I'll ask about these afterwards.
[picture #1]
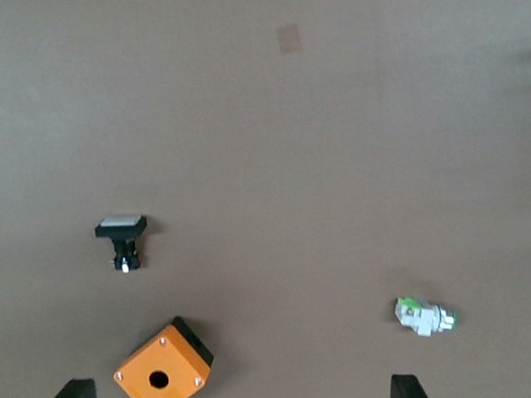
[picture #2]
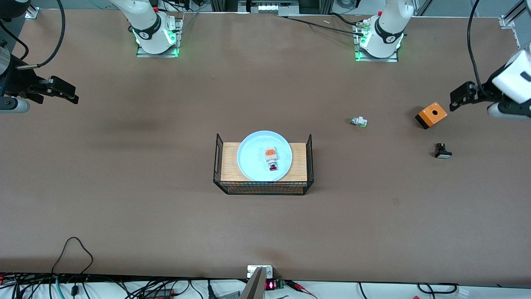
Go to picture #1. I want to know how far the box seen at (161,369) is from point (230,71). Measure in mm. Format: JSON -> {"estimate_mm": 331}
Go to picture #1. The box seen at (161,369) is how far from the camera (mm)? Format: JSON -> {"estimate_mm": 532}
